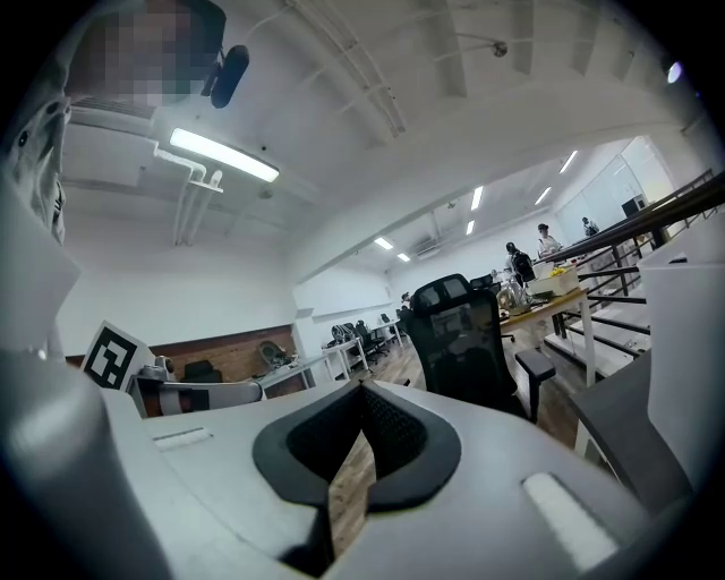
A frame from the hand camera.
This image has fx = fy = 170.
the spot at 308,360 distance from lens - 2.5 meters
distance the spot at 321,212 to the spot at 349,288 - 2.6 meters
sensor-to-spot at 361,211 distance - 2.4 meters
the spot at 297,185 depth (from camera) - 2.3 meters
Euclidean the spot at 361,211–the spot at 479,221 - 4.8 meters
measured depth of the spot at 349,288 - 5.0 meters
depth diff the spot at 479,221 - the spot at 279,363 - 2.7 meters
